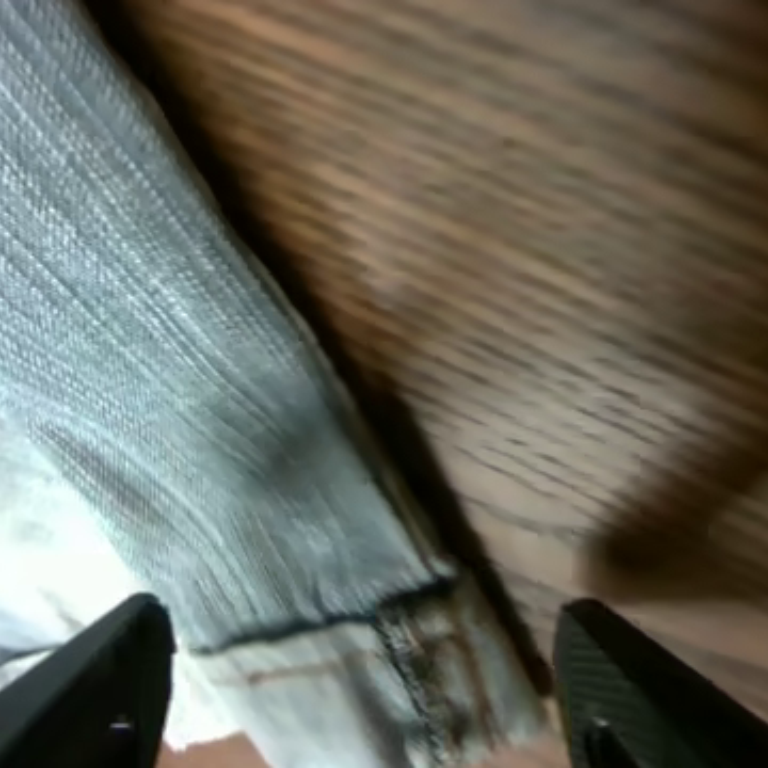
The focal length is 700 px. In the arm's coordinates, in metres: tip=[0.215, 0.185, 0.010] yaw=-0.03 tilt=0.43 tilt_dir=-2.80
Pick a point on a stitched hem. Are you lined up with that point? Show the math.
Stitched hem: at (323, 609)
Going straight down, the gripper lands at: (394, 567)
Error right in the picture ~ -0.012 m
Error up in the picture ~ -0.012 m
Picture right, in the arm's axes = (cos(yaw), sin(yaw)) = (cos(-0.03), sin(-0.03)) = (1.000, -0.030)
Picture up, in the arm's axes = (-sin(yaw), cos(yaw)) = (0.030, 1.000)
Move = error right * picture right + error up * picture up = -0.012 * (1.000, -0.030) + (-0.012) * (0.030, 1.000) = (-0.012, -0.012) m
New position = tip + move = (0.215, 0.185) + (-0.012, -0.012) = (0.203, 0.173) m
Length of the move = sqrt((-0.012)**2 + (-0.012)**2) = 0.017 m
Lined up (within 0.02 m)? 0.017 < 0.02, so yes
